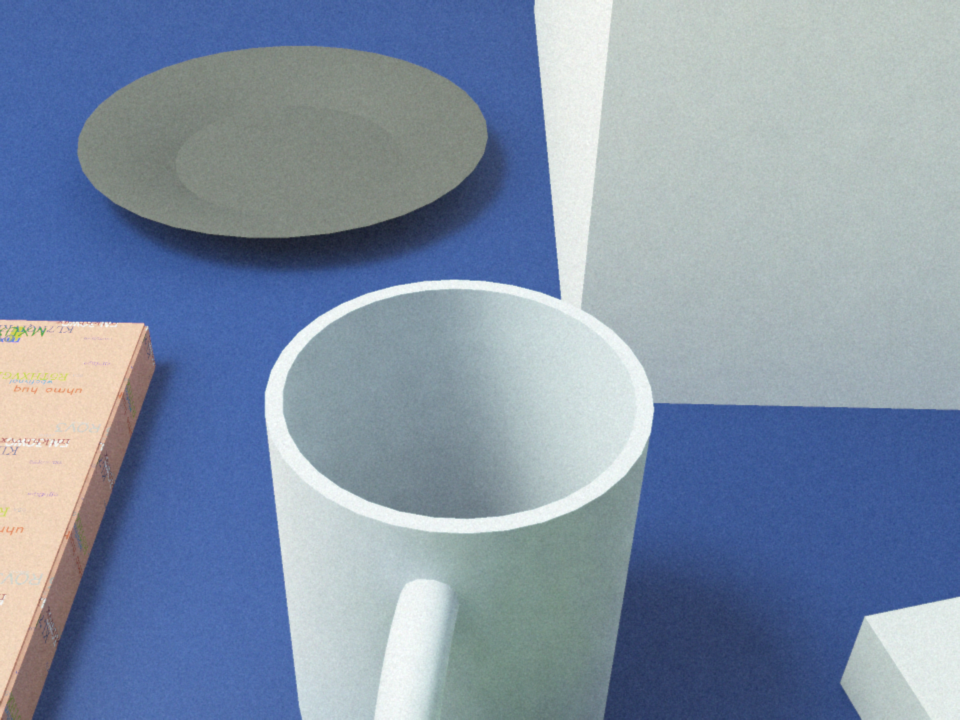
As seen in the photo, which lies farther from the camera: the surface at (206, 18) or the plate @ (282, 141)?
surface at (206, 18)
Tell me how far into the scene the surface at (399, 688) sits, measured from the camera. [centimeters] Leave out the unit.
17.4
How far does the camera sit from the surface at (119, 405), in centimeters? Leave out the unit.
31.3
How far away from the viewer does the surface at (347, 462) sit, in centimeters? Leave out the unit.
25.0
